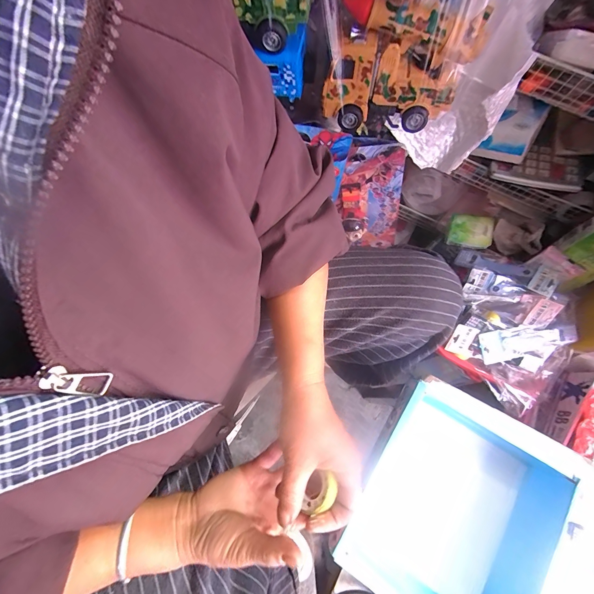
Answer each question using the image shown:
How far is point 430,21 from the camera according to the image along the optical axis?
0.282 meters

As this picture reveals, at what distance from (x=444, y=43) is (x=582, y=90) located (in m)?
0.218

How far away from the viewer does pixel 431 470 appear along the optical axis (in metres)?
0.371

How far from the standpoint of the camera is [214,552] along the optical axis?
0.252 m

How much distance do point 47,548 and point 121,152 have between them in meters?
0.297

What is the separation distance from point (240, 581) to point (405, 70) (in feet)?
2.021

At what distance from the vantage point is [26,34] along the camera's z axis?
0.089m

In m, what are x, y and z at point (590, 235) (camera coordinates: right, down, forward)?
(0.443, -0.092, 0.447)

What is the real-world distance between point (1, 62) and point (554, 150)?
2.108 ft

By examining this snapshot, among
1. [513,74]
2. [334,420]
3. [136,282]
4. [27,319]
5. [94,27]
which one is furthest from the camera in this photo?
[513,74]

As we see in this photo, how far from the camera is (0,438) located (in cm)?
12.0

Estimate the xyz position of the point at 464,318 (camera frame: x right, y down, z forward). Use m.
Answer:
(0.286, 0.037, 0.504)

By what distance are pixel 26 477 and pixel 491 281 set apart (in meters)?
0.604

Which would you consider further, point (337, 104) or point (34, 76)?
point (337, 104)

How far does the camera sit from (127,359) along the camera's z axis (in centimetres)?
16.4

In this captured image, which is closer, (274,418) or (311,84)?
(311,84)

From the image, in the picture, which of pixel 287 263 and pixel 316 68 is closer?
pixel 287 263

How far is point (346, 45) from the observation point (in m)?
0.302

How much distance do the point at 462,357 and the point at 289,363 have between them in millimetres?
384

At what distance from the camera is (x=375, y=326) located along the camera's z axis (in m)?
0.372

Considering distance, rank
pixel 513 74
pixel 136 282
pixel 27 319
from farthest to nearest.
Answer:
pixel 513 74 → pixel 136 282 → pixel 27 319

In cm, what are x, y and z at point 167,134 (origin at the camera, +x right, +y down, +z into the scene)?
(-6.7, -8.4, 15.2)

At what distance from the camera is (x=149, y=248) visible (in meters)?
0.162
